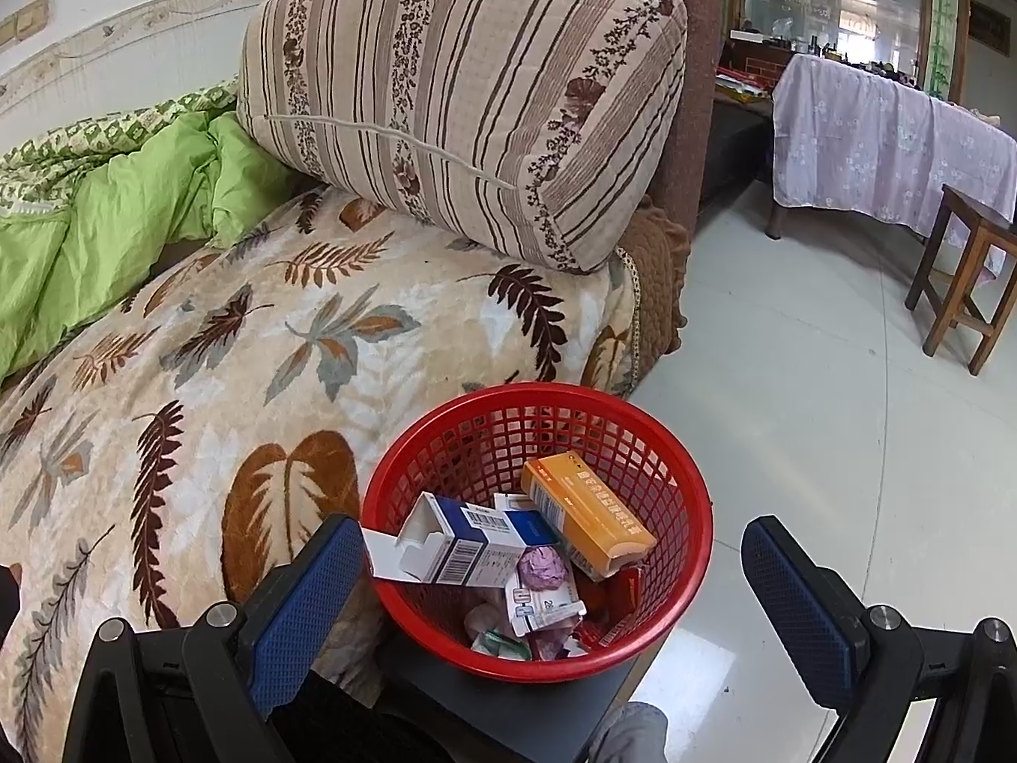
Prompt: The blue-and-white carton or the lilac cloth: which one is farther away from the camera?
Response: the lilac cloth

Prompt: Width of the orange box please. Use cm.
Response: 5.0 cm

